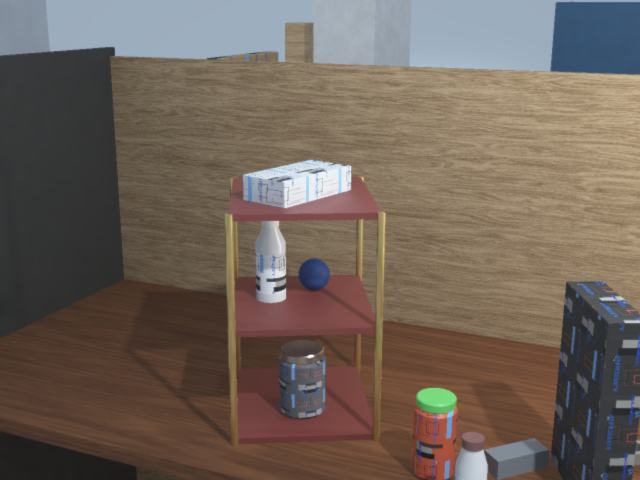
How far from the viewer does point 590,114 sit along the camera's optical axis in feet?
5.277

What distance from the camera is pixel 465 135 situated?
1.716 metres

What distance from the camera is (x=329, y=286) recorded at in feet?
4.974

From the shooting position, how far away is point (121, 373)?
1.622 m

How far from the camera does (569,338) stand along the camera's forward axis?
1.233 m

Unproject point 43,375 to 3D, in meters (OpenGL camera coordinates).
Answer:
(-0.529, -0.259, -1.612)

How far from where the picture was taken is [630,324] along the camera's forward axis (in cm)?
108.9

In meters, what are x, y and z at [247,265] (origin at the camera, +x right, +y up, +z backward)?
(-0.173, -0.061, -2.006)

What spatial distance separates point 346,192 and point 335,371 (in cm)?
38.7

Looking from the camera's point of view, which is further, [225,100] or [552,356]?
[225,100]

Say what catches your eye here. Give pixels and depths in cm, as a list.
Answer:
- bottle (471, 458): 111.5 cm
- box (296, 183): 130.9 cm

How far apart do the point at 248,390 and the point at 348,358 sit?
0.824 ft

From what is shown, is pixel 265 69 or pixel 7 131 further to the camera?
pixel 265 69

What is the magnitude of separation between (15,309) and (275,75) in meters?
0.758

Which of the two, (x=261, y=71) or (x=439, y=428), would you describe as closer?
(x=439, y=428)

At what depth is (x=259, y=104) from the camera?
74.24 inches

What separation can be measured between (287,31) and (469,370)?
8.379 ft

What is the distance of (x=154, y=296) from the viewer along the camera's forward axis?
204.1 cm
